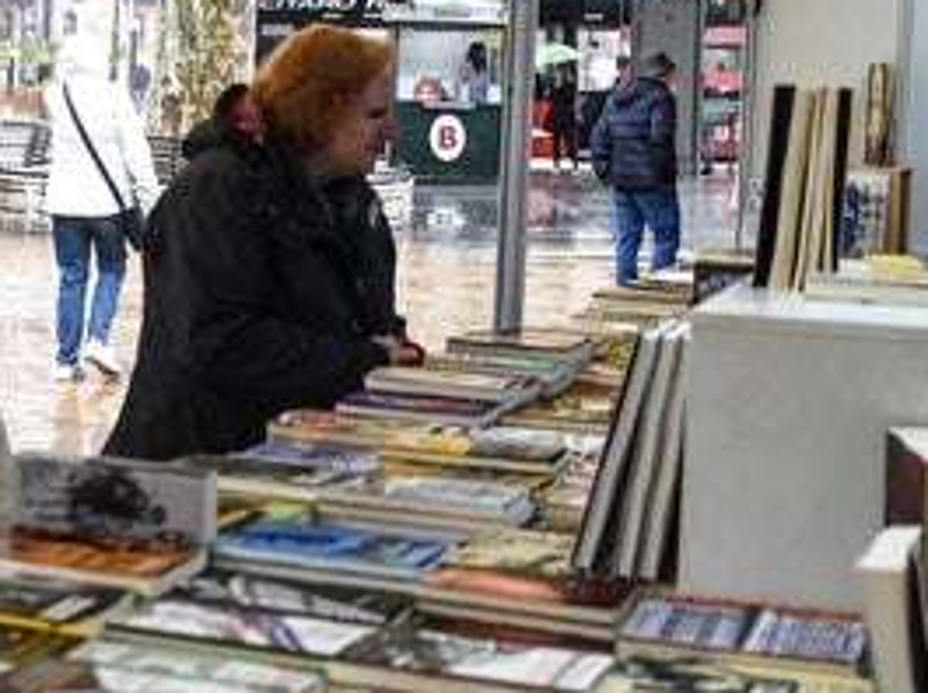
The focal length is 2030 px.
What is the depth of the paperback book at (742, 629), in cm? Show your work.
Opposite edges: (624, 616), (866, 645)
Physical size ~ 23.1 cm
Size in pixels = sqrt((866 - 624)**2 + (645 - 616)**2) = 244 px
Distance = focal length * physical size / size in pixels = 2030 * 23.1 / 244 = 192.2 cm
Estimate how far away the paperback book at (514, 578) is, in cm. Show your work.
Opposite edges: (432, 567), (631, 599)
Physical size ~ 20.0 cm
Size in pixels = sqrt((631 - 432)**2 + (599 - 567)**2) = 202 px
Distance = focal length * physical size / size in pixels = 2030 * 20.0 / 202 = 201.0 cm
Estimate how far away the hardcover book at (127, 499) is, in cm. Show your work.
Opposite edges: (16, 491), (216, 505)
Physical size ~ 21.2 cm
Size in pixels = sqrt((216 - 16)**2 + (505 - 491)**2) = 200 px
Distance = focal length * physical size / size in pixels = 2030 * 21.2 / 200 = 215.2 cm
